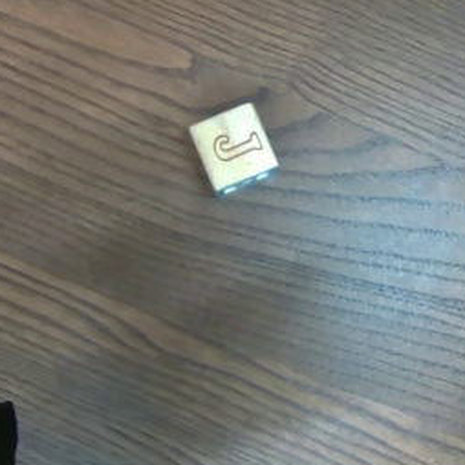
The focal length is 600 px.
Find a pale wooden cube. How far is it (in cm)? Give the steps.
Location: (231, 140)
Edges: (220, 113), (249, 184)
Span in the image = sqrt((249 - 220)^2 + (184 - 113)^2) = 77 px
Real span ≈ 3.3 cm
Depth = focal length * real span / span in the image = 600 * 3.3 / 77 = 25.7 cm
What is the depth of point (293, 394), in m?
0.282
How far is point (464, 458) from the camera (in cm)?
28.6
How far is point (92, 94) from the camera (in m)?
0.283
